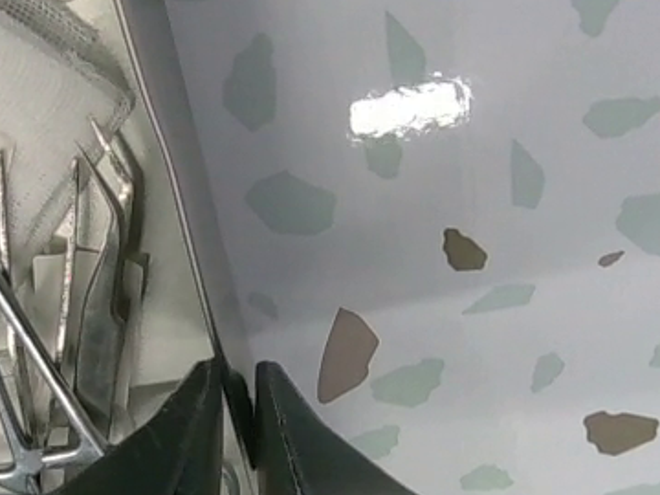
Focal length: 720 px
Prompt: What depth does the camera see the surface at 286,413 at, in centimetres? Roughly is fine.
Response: About 11 cm.

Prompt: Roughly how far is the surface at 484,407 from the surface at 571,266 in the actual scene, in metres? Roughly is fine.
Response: Roughly 0.04 m.

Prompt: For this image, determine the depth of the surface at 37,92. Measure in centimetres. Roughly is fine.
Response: Estimated at 12 cm.

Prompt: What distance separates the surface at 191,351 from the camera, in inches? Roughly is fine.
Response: I'd say 6 in.

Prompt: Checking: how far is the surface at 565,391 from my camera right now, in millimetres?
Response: It's roughly 177 mm from the lens.

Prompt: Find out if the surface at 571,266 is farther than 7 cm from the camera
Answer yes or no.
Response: Yes.

